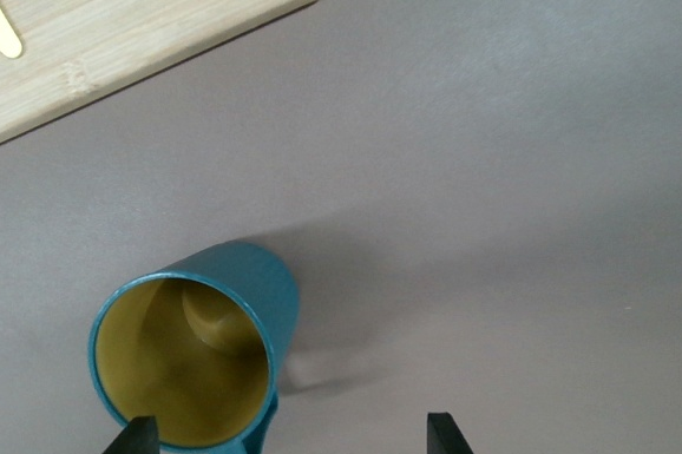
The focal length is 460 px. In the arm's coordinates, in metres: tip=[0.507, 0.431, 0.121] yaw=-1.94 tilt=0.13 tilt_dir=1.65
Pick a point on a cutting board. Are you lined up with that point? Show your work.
Cutting board: pixel (97, 31)
Where the gripper would land: (327, 321)
Offset right in the image ~ -0.118 m
Offset up in the image ~ 0.164 m
Image right, in the arm's axes = (cos(yaw), sin(yaw)) = (cos(-1.94), sin(-1.94)) = (-0.361, -0.933)
Image up, in the arm's axes = (-sin(yaw), cos(yaw)) = (0.933, -0.361)
Move = offset right * image right + offset up * image up = -0.118 * (-0.361, -0.933) + 0.164 * (0.933, -0.361) = (0.196, 0.051) m
Goal = tip + move = (0.507, 0.431) + (0.196, 0.051) = (0.703, 0.482) m
Distance to move = sqrt(0.196**2 + 0.051**2) = 0.203 m
Lined up (within 0.02 m)? 0.203 >= 0.02, so no
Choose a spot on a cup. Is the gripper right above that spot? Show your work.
Cup: pixel (188, 343)
Where the gripper would land: (327, 321)
Offset right in the image ~ -0.079 m
Offset up in the image ~ -0.007 m
Image right, in the arm's axes = (cos(yaw), sin(yaw)) = (cos(-1.94), sin(-1.94)) = (-0.361, -0.933)
Image up, in the arm's axes = (-sin(yaw), cos(yaw)) = (0.933, -0.361)
Move = offset right * image right + offset up * image up = -0.079 * (-0.361, -0.933) + (-0.007) * (0.933, -0.361) = (0.022, 0.076) m
Goal = tip + move = (0.507, 0.431) + (0.022, 0.076) = (0.529, 0.507) m
Distance to move = sqrt(0.022**2 + 0.076**2) = 0.079 m
Lined up (within 0.02 m)? 0.079 >= 0.02, so no
